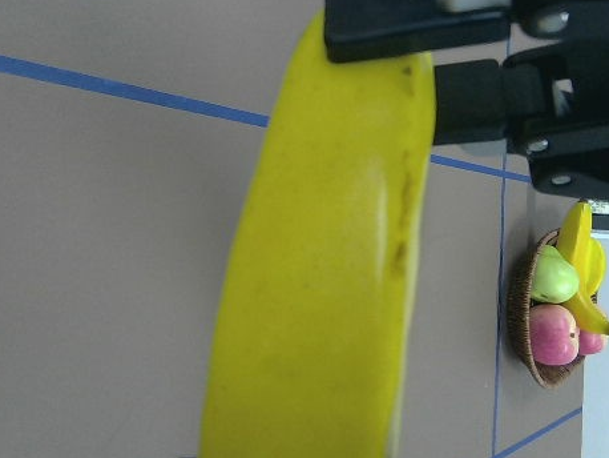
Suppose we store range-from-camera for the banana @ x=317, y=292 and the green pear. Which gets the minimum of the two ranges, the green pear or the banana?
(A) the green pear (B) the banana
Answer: (B) the banana
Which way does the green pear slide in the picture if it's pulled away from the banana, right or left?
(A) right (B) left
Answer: (A) right
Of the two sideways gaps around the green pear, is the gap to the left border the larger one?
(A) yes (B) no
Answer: (A) yes
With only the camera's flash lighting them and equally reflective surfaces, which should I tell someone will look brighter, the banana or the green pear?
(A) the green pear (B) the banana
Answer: (B) the banana
